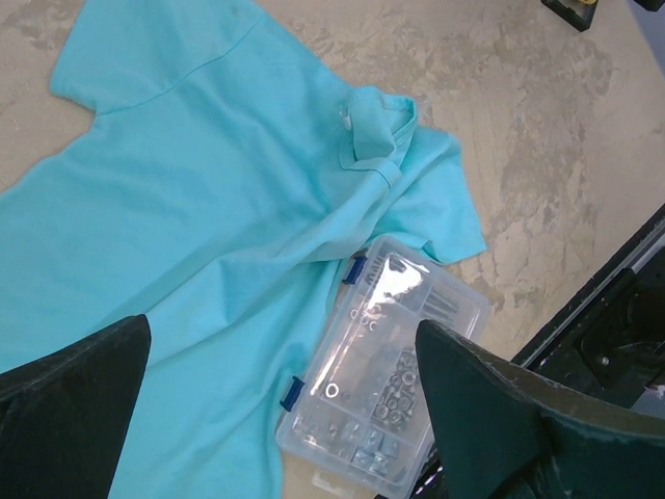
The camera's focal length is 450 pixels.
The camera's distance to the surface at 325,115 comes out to 0.43 m.
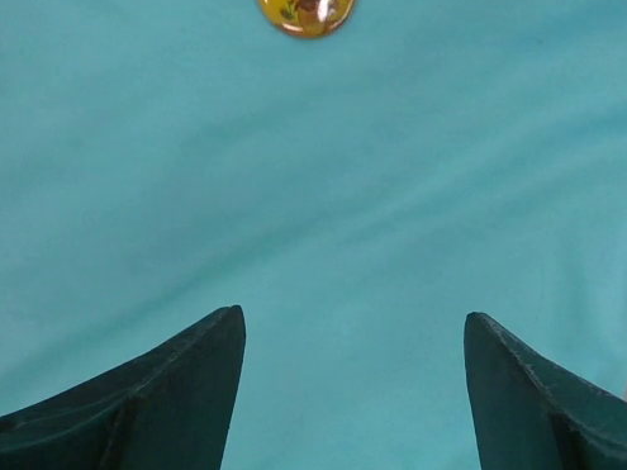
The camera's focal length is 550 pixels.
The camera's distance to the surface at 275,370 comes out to 0.27 m.
